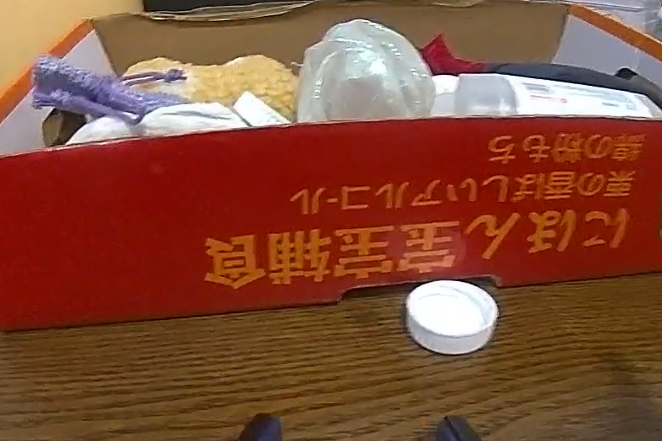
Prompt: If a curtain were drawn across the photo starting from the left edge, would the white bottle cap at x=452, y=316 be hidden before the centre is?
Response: no

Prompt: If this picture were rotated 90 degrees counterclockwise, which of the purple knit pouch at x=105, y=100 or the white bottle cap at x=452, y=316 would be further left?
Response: the purple knit pouch

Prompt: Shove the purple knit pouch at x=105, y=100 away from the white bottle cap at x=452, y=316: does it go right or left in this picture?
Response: left

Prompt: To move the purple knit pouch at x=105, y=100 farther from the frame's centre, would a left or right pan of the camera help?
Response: right

